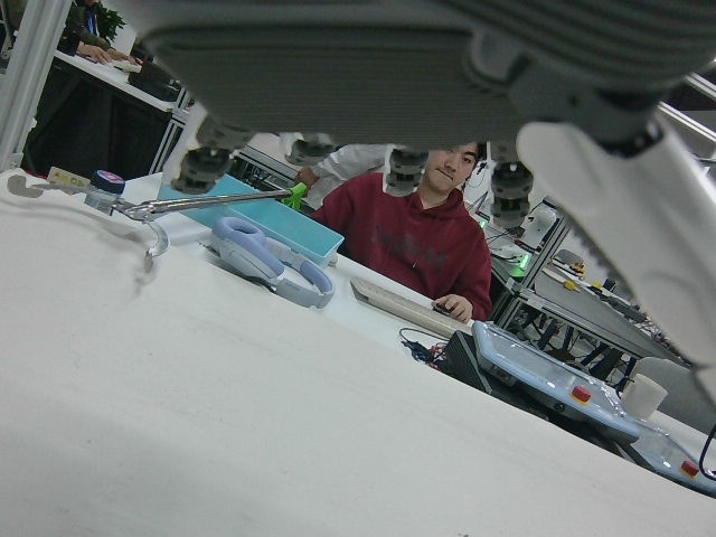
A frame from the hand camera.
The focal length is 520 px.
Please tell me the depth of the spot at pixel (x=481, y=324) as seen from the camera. 102.7 centimeters
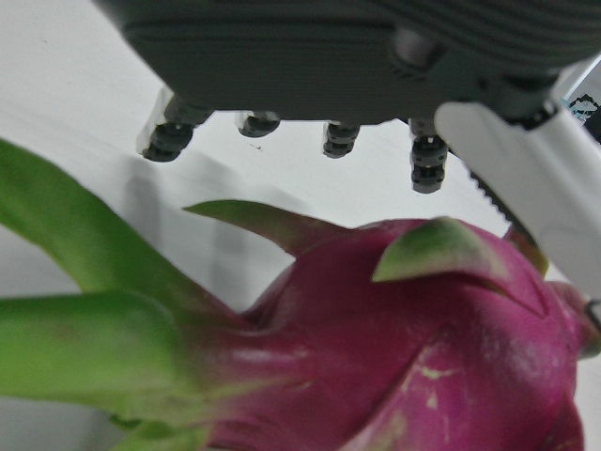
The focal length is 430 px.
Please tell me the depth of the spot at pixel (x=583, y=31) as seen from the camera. 7.1 centimeters
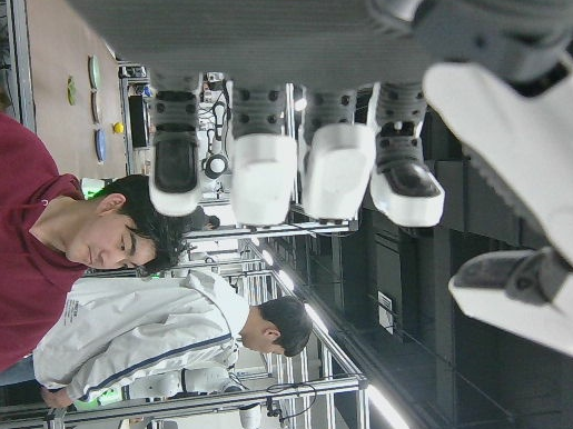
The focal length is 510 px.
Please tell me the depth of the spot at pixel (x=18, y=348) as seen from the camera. 110.3 centimeters
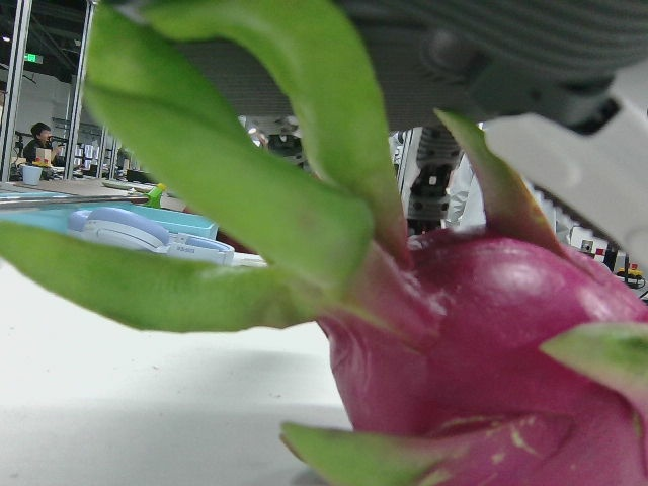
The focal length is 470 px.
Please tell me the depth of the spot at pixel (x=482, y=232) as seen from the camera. 12.7 centimeters
